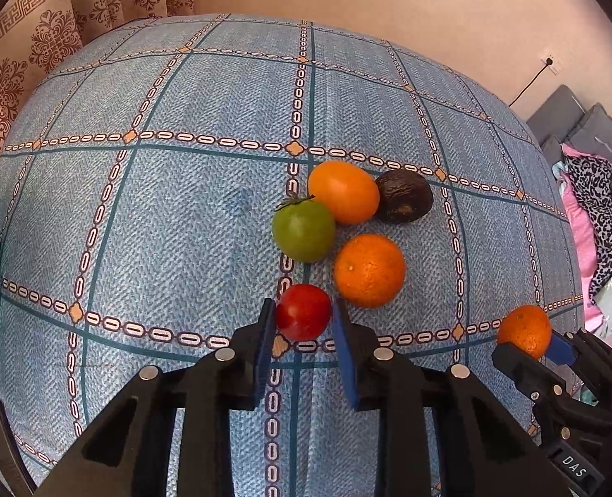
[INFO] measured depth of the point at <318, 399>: 0.123 metres.
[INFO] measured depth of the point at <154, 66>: 0.169 metres.
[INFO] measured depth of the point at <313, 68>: 0.208 metres.
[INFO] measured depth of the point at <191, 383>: 0.064 metres.
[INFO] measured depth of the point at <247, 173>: 0.157 metres.
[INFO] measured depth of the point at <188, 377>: 0.070 metres.
